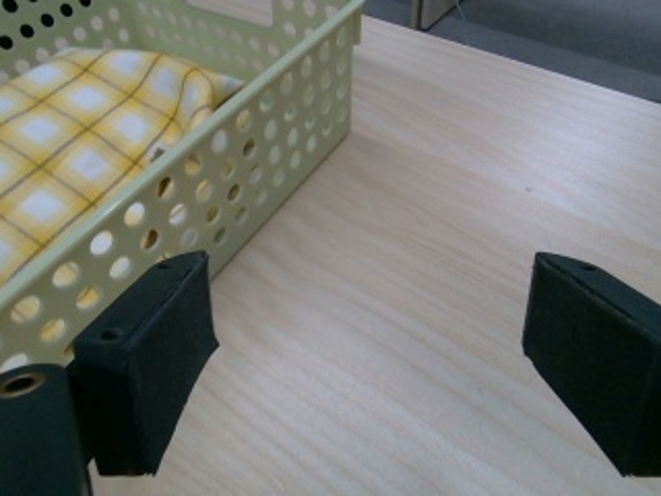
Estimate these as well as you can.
[request] Range to the basket wall at (232,176)?
Options: 6.4 centimetres | 11.2 centimetres | 19.6 centimetres
[reply] 19.6 centimetres
[request] Range to pixel (219,174)?
Options: 18.8 centimetres | 11.6 centimetres
[reply] 18.8 centimetres
[request] Range to the cloth at (23,145)?
Options: 53.9 centimetres | 85.6 centimetres | 33.9 centimetres | 21.4 centimetres
[reply] 21.4 centimetres
[request] Range to pixel (178,98)?
Options: 3.9 centimetres | 12.6 centimetres | 7.0 centimetres | 22.6 centimetres
[reply] 22.6 centimetres
[request] Range to pixel (170,193)?
Options: 36.2 centimetres | 7.9 centimetres | 3.7 centimetres | 16.9 centimetres
[reply] 16.9 centimetres
[request] Range to pixel (544,393)?
Options: 18.2 centimetres | 8.1 centimetres | 5.4 centimetres | 12.1 centimetres
[reply] 18.2 centimetres
[request] how far is pixel (170,193) from the basket wall at (232,176) in real life
Options: 5.1 centimetres | 3.4 centimetres
[reply] 3.4 centimetres
[request] Along the viewing direction, how far away is pixel (85,226)?
Options: 13.7 centimetres | 27.9 centimetres | 56.9 centimetres
[reply] 13.7 centimetres
